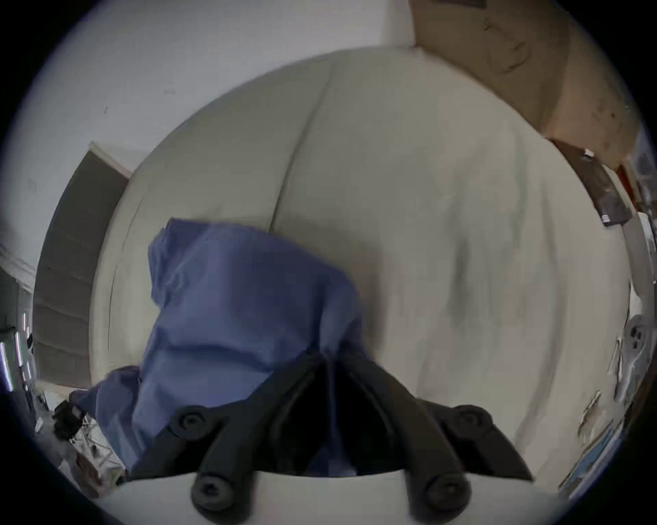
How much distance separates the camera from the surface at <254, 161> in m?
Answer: 0.196 m.
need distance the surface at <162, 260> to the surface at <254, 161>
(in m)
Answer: 0.159 m.
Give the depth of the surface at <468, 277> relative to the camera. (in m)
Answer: 0.108 m.
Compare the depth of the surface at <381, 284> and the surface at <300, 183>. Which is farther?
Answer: The surface at <300, 183>.
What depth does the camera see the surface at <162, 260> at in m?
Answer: 0.173 m.
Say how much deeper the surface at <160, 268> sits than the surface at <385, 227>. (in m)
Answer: 0.038 m.
